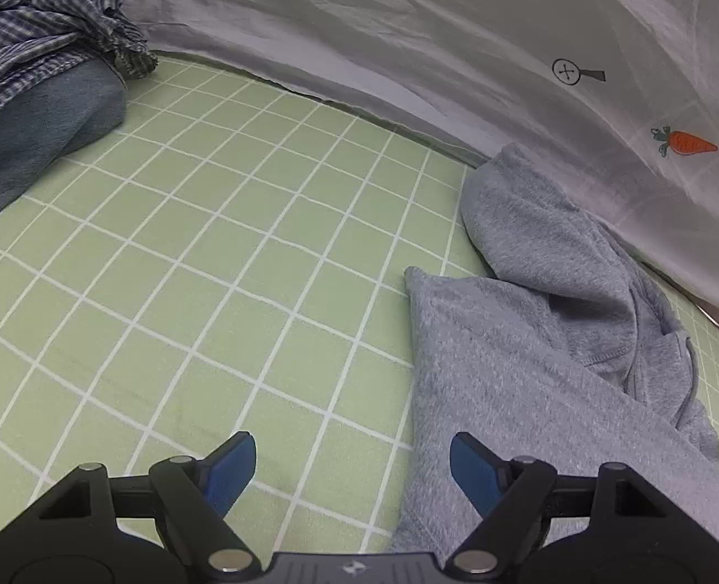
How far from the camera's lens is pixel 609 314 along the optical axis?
0.25 m

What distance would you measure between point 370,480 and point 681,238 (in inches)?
17.31

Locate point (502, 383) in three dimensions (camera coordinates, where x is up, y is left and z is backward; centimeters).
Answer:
(-5.0, -8.1, -22.0)

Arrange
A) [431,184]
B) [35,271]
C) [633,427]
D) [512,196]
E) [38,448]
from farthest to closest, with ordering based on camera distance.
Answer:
[431,184] → [512,196] → [633,427] → [35,271] → [38,448]

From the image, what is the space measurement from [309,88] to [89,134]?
213 millimetres

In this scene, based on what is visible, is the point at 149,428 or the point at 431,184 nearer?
the point at 149,428

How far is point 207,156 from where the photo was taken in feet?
0.95

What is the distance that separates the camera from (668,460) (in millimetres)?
223

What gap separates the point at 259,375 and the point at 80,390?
0.10 meters

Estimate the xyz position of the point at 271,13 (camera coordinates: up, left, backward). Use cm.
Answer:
(29.8, 8.9, -35.9)

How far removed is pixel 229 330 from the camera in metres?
0.21

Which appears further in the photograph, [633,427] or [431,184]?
[431,184]

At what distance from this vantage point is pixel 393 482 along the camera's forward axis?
189 millimetres

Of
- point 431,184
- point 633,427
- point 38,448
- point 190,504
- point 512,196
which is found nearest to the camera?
point 190,504

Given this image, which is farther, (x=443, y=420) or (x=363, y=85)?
(x=363, y=85)

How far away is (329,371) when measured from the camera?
216 millimetres

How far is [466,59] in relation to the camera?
343 mm

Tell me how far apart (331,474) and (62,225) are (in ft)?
0.74

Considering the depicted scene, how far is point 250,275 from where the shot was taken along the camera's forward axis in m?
0.24

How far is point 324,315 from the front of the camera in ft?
0.77

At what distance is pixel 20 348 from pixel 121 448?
85mm

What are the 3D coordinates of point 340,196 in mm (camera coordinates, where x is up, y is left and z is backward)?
(70, 14, -301)

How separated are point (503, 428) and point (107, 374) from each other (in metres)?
0.21
